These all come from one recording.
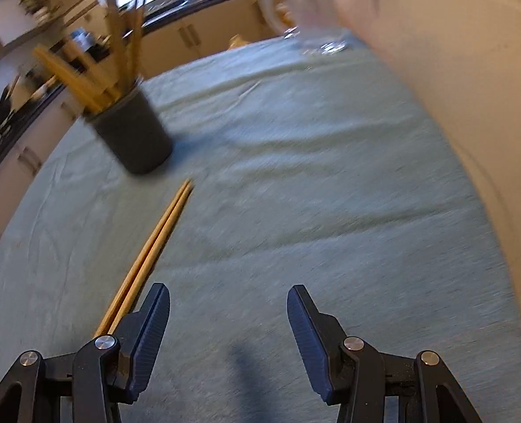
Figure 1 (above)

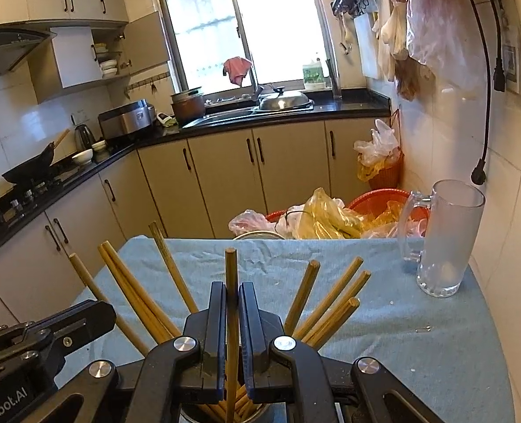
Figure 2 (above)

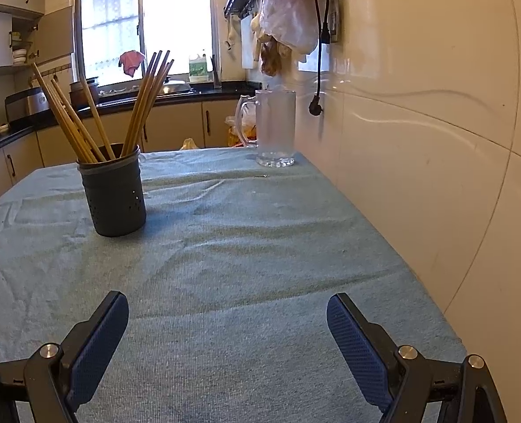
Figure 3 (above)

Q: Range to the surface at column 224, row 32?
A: Its depth is about 166.8 cm.
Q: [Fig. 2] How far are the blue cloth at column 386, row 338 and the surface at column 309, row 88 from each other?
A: About 170.9 cm apart.
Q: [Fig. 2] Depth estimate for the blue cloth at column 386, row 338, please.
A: 28.8 cm or so.
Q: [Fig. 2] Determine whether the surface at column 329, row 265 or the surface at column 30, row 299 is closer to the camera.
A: Closer: the surface at column 329, row 265
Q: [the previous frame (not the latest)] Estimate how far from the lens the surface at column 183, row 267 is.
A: I'd estimate 47.2 cm.
